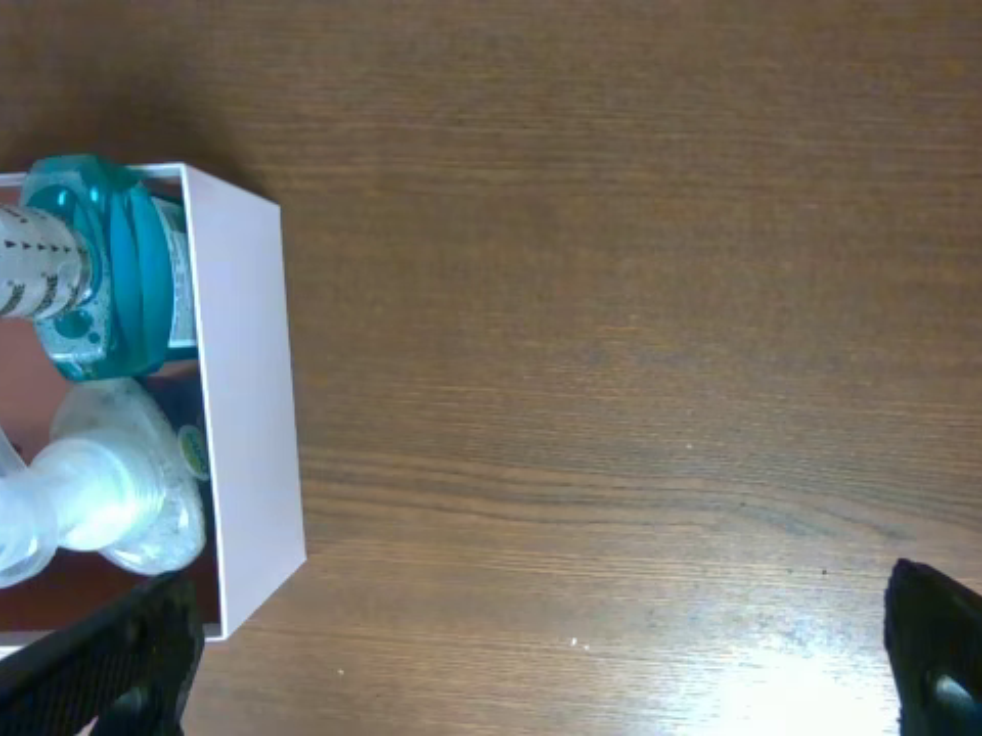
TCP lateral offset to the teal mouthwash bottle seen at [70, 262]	left by 0.137 m
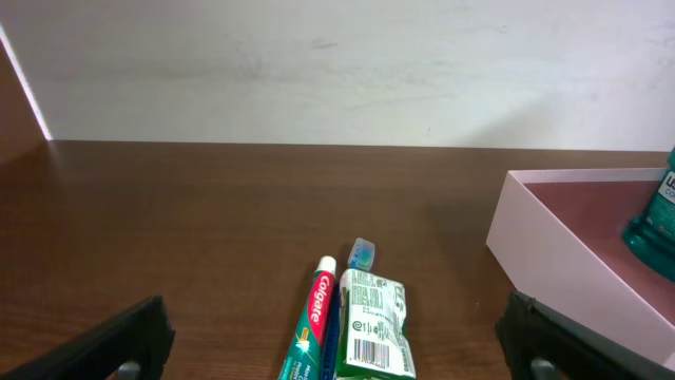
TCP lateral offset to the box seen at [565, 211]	right by 0.246 m
